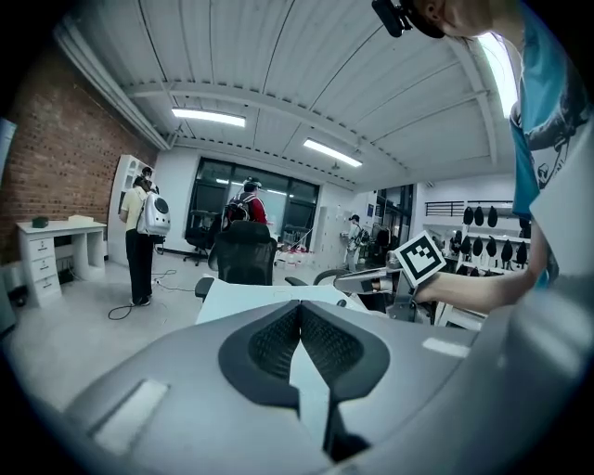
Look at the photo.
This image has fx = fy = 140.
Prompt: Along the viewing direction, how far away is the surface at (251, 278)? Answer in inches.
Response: 41.6 in from the camera.

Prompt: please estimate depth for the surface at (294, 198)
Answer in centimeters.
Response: 407.7 cm from the camera.

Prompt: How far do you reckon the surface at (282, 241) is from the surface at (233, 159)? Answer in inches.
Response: It comes to 102.6 in.

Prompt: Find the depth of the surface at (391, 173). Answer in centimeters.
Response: It's roughly 290.4 cm from the lens.

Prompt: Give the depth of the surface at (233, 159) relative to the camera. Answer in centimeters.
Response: Roughly 315.6 cm from the viewpoint.

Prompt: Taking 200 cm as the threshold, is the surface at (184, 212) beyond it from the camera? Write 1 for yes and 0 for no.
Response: 1

